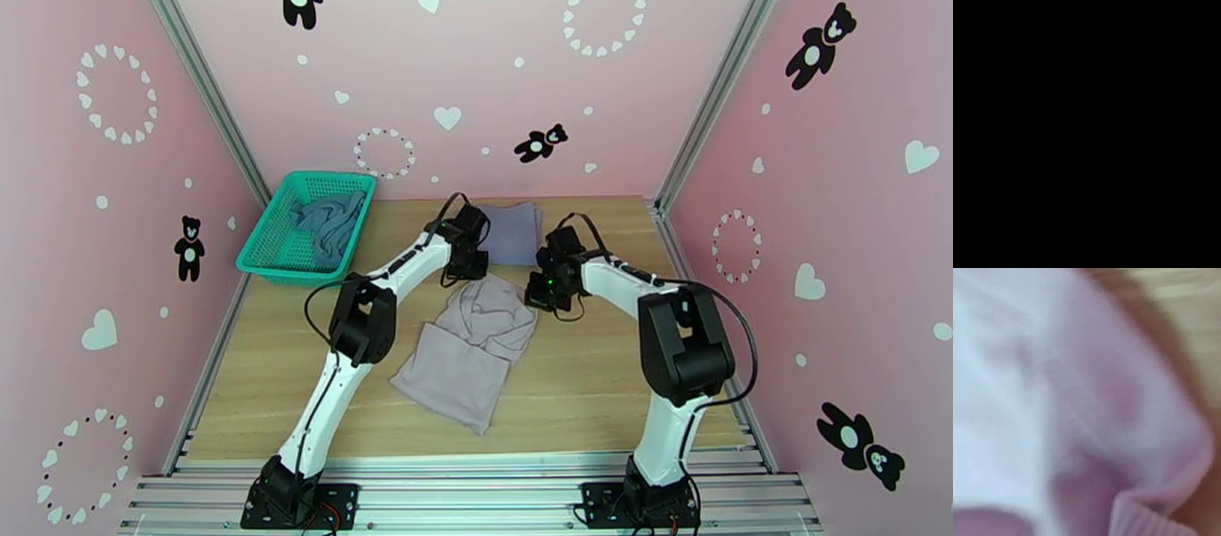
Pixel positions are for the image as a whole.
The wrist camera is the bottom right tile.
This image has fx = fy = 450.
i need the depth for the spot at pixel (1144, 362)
Approx. 10.7 cm
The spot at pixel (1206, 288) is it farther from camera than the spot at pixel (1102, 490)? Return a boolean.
False
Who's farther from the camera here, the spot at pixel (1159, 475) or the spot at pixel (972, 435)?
The spot at pixel (972, 435)
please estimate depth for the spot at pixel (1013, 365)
Approx. 12.5 cm
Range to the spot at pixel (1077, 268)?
Approx. 11.1 cm
